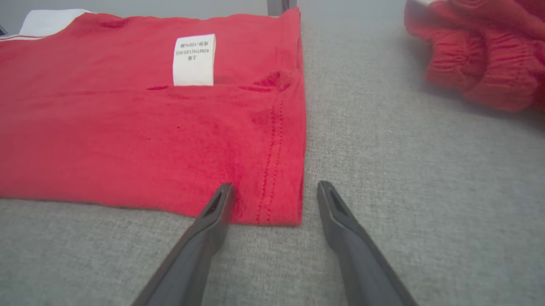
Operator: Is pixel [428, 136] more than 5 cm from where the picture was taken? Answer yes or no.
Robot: Yes
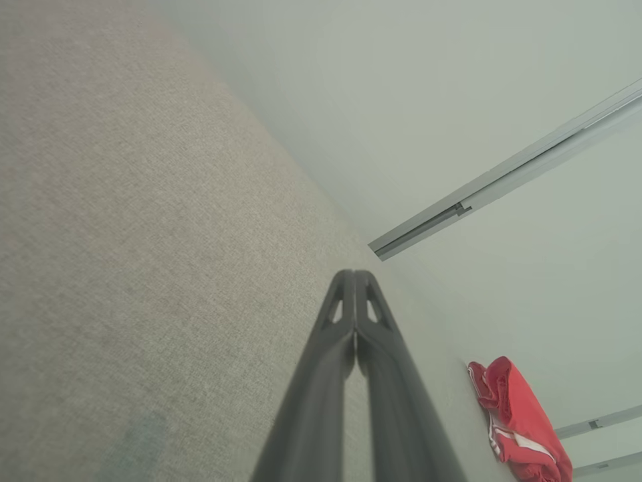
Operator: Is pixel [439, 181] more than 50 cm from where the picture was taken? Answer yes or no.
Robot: Yes
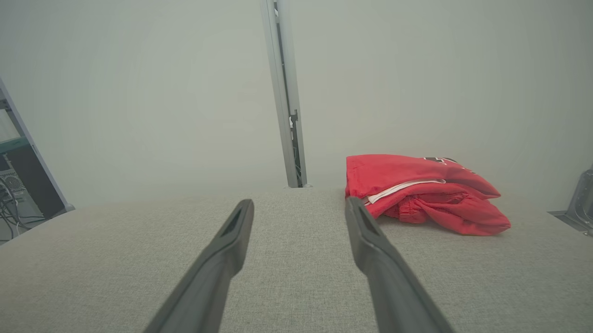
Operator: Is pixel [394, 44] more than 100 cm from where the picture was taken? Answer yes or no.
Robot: No
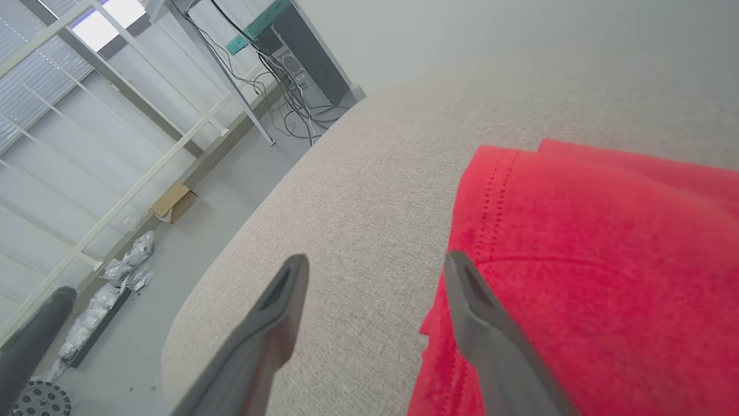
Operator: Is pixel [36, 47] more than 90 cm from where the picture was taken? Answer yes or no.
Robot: Yes
